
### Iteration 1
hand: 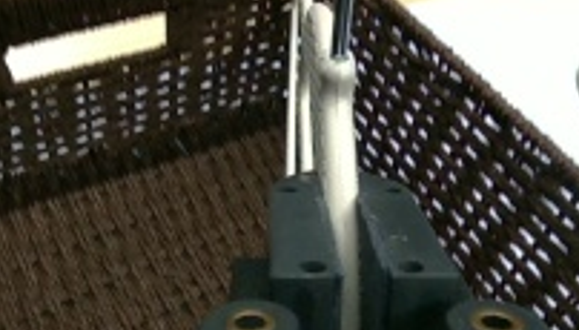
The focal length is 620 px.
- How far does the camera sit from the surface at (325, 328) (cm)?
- Approx. 8.0 cm.

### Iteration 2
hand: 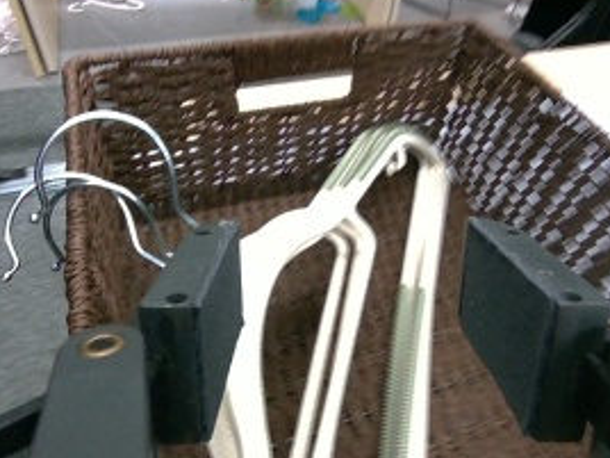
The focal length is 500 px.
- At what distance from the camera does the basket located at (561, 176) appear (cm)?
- Approx. 28.6 cm.
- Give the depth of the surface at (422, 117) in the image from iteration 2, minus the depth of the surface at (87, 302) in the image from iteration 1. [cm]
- 8.3 cm.
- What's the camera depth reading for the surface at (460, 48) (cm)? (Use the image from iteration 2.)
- Approx. 34.3 cm.
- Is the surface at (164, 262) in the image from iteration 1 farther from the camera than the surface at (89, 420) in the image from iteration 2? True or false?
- True.
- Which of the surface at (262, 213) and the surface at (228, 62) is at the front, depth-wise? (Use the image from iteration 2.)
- The surface at (228, 62).
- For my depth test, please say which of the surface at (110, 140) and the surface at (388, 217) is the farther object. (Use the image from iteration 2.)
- The surface at (388, 217).
